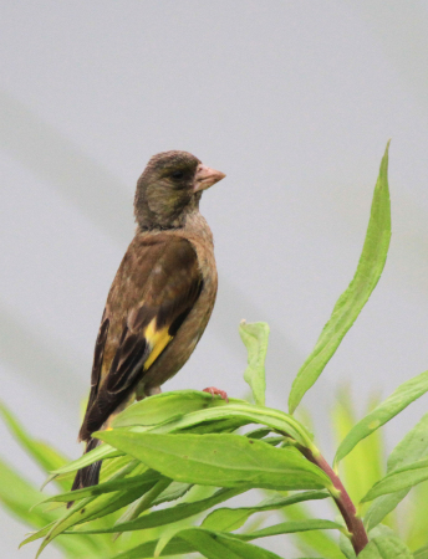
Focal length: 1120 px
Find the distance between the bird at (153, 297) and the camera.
Around 43.1 cm
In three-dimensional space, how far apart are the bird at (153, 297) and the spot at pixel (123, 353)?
Around 2.7 cm
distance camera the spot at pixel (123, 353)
Around 41.7 cm
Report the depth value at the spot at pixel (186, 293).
Around 43.9 cm
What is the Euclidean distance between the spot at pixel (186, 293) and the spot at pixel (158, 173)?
Around 8.0 cm
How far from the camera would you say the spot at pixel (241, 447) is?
Around 27.6 cm
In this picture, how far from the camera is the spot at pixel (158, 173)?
Around 49.8 cm
